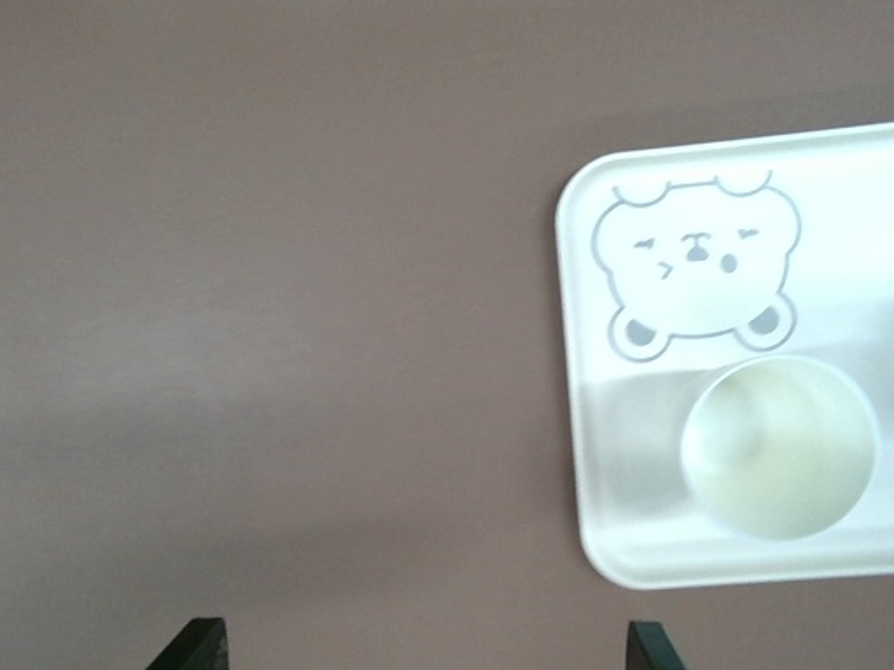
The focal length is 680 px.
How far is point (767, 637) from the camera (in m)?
0.359
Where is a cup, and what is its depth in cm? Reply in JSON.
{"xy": [781, 432], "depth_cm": 34.7}
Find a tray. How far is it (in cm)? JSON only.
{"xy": [873, 258], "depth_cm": 33.6}
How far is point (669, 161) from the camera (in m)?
0.337
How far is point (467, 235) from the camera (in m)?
0.353
